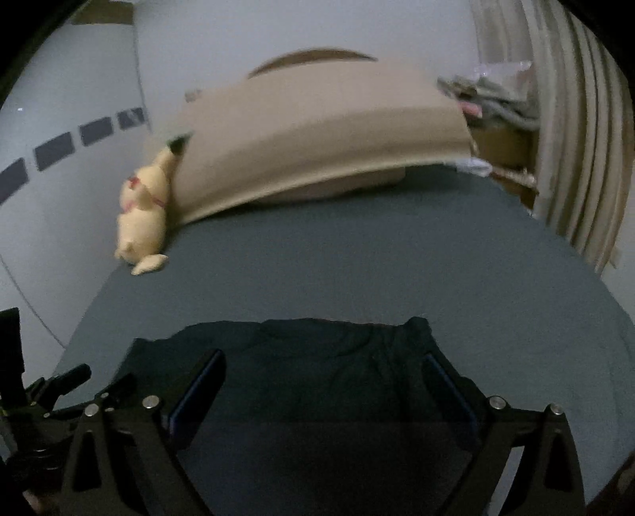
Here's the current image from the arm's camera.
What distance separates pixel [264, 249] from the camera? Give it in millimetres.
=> 527 millimetres.
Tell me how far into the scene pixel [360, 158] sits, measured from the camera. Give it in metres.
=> Around 0.596 metres.
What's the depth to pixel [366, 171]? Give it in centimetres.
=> Estimated at 61.4 centimetres.
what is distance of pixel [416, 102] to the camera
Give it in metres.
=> I'd say 0.507 metres.
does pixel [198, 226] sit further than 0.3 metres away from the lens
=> yes
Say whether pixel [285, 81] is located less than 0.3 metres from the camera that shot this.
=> no
